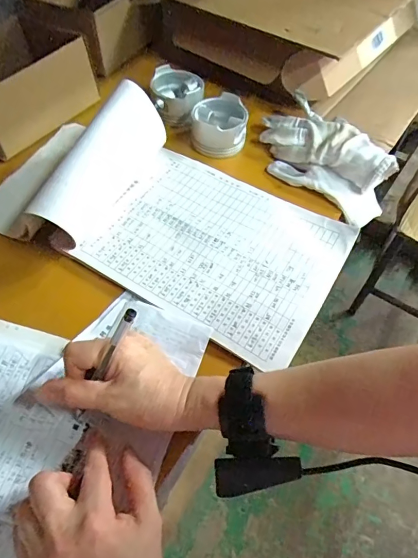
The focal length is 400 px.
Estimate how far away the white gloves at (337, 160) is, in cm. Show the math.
Edge pixels: (259, 134), (382, 212)
Physical size ~ 20.0 cm
Apparent size = sqrt((382 - 259)**2 + (212 - 134)**2) = 146 px
Distance = focal length * physical size / apparent size = 400 * 20.0 / 146 = 54.8 cm
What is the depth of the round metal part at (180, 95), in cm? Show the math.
Edge pixels: (171, 66), (171, 126)
Physical size ~ 8.9 cm
Apparent size = 126 - 66 = 60 px
Distance = focal length * physical size / apparent size = 400 * 8.9 / 60 = 59.3 cm
